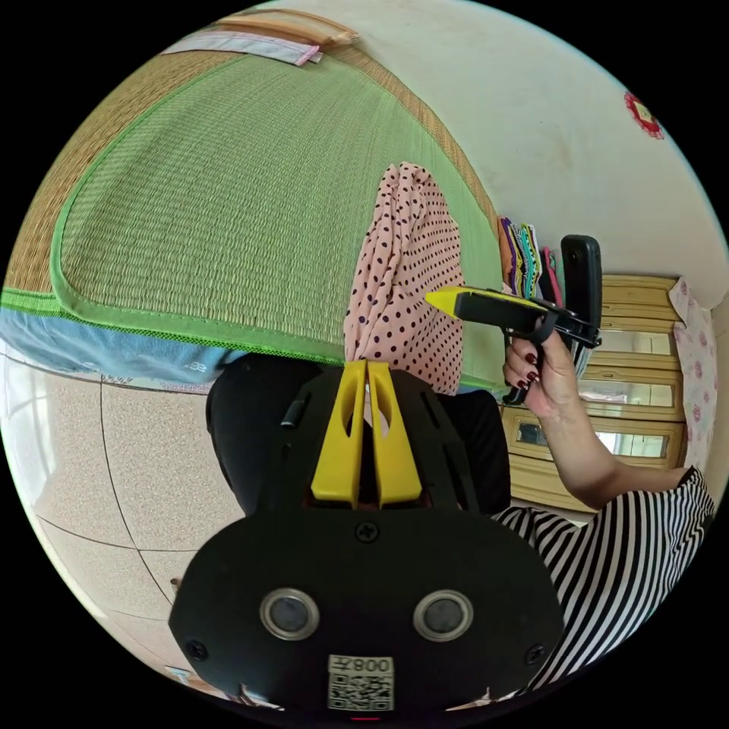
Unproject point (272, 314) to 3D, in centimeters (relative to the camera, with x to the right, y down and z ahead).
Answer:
(-8.4, -5.1, 17.5)

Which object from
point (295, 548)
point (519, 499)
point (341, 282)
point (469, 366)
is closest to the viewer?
point (295, 548)

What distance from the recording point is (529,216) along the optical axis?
0.844 meters

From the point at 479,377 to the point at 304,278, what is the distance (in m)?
0.553

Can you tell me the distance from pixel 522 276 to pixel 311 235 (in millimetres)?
1111

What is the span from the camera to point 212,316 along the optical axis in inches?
5.51

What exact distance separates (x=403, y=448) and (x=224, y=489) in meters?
0.884

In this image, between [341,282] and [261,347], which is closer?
[261,347]

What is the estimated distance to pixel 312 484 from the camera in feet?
0.211

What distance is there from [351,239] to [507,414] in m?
1.854

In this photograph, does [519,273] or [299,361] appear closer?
[299,361]

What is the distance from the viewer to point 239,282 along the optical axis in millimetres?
153

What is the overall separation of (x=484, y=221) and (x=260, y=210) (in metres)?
0.954

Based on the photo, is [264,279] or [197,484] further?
[197,484]

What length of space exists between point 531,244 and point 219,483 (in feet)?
5.872

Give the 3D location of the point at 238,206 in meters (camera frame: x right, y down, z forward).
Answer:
(-0.121, -0.154, 0.141)

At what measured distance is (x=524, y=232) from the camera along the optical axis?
82.5 centimetres

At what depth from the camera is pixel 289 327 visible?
186mm

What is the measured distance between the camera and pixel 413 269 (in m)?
0.270

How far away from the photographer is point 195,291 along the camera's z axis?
12.9 centimetres

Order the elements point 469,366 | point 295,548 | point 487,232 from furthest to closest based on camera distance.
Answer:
point 487,232
point 469,366
point 295,548

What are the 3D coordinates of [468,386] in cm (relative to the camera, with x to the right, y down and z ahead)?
(27.5, 3.6, 54.4)

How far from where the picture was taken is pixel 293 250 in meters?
0.185
